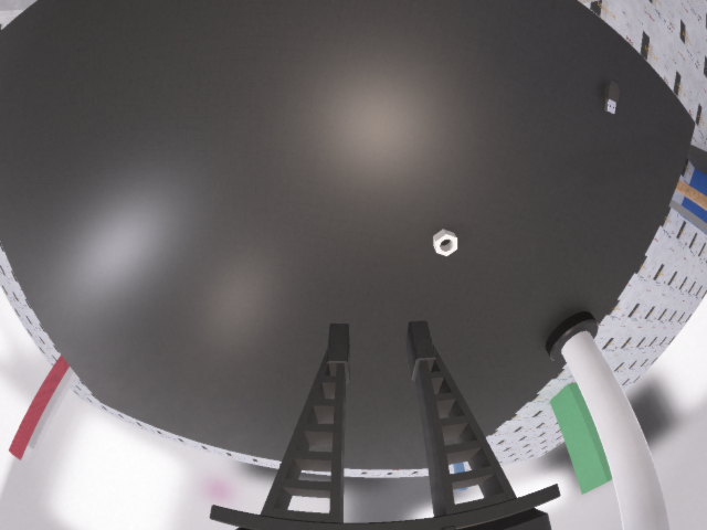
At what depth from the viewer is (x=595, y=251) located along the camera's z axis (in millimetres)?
245

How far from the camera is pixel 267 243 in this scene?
247 millimetres

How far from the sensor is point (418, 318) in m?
0.298

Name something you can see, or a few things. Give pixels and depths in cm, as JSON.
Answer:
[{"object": "nut", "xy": [447, 246], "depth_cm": 24.3}]

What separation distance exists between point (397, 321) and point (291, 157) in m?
0.199

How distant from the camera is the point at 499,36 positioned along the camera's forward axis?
142mm

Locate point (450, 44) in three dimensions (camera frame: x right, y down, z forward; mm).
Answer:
(69, -158, 151)

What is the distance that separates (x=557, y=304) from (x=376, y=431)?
1.282 ft

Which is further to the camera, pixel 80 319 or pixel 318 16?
pixel 80 319

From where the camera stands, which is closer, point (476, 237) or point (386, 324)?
point (476, 237)

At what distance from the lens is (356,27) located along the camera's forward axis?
147mm

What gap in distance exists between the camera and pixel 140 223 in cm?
23.3

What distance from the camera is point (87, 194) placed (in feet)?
0.689

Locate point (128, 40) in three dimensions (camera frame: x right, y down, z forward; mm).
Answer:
(-194, -194, 131)

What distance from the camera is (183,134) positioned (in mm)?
188

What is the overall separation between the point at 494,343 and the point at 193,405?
553 millimetres

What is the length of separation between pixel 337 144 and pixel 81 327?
22.21 inches
